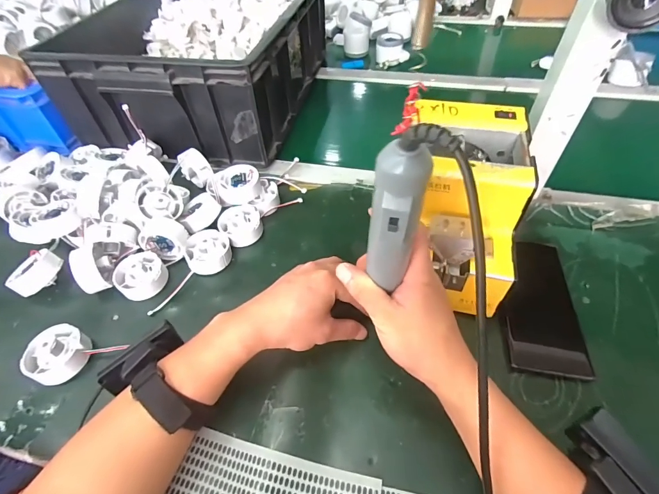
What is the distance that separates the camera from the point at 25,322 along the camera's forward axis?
41.8 cm

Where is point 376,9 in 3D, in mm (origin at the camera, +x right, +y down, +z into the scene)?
(121, -624, 912)

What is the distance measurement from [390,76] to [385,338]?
65.4 centimetres

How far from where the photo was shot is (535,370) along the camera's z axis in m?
0.354

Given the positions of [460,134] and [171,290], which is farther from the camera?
[171,290]

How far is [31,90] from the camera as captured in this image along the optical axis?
0.527 m

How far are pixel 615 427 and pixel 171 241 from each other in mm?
454

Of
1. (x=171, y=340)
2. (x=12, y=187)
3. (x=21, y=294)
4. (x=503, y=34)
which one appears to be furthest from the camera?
(x=503, y=34)

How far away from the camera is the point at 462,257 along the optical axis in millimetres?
342

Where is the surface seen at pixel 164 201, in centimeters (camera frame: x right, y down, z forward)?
(-20.9, -5.9, 45.2)

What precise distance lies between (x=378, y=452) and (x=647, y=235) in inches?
16.56

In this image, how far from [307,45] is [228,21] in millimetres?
160

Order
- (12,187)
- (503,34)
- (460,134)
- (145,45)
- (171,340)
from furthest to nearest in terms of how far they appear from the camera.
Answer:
(503,34) > (145,45) > (12,187) > (460,134) > (171,340)

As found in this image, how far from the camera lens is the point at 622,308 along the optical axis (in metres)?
0.393

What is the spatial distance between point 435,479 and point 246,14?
31.23 inches

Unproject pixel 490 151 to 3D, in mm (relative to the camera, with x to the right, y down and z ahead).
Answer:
(174, -104, 386)

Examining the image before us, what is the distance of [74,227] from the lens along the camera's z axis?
1.514 ft

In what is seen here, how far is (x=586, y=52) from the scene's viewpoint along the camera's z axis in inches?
13.26

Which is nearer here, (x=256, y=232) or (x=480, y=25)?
(x=256, y=232)

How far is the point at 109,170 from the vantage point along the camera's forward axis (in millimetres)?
506

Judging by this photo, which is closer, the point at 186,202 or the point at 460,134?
the point at 460,134

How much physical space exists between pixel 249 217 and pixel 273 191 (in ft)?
0.191

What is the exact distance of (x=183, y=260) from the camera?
45.0cm
